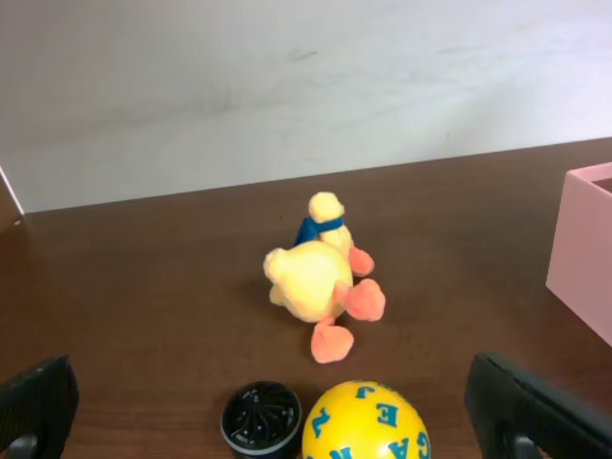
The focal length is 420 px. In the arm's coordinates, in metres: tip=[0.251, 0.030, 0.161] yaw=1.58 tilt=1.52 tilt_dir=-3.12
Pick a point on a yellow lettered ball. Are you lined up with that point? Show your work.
Yellow lettered ball: pixel (365, 425)
Where the gripper would land if lowered vertically: below the image
Offset right in the image ≈ 0.026 m
Offset up in the image ≈ 0.067 m
Image right, in the arm's axes = (cos(yaw), sin(yaw)) = (cos(1.58), sin(1.58)) = (-0.009, 1.000)
Image up, in the arm's axes = (-sin(yaw), cos(yaw)) = (-1.000, -0.009)
Move = offset right × image right + offset up × image up = 0.026 × (-0.009, 1.000) + 0.067 × (-1.000, -0.009) = (-0.067, 0.025) m
New position = tip + move = (0.251, 0.030) + (-0.067, 0.025) = (0.184, 0.055) m
Distance to move = √((-0.067)² + 0.025²) = 0.072 m
Lined up (within 0.02 m)? 0.072 ≥ 0.02, so no
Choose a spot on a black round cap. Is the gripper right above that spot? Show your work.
Black round cap: pixel (262, 417)
Where the gripper would land if lowered vertically: below the image
Offset right in the image ≈ -0.033 m
Offset up in the image ≈ 0.097 m
Image right, in the arm's axes = (cos(yaw), sin(yaw)) = (cos(1.58), sin(1.58)) = (-0.009, 1.000)
Image up, in the arm's axes = (-sin(yaw), cos(yaw)) = (-1.000, -0.009)
Move = offset right × image right + offset up × image up = -0.033 × (-0.009, 1.000) + 0.097 × (-1.000, -0.009) = (-0.097, -0.034) m
New position = tip + move = (0.251, 0.030) + (-0.097, -0.034) = (0.154, -0.004) m
Distance to move = √((-0.097)² + (-0.034)²) = 0.103 m
Lined up (within 0.02 m)? 0.103 ≥ 0.02, so no
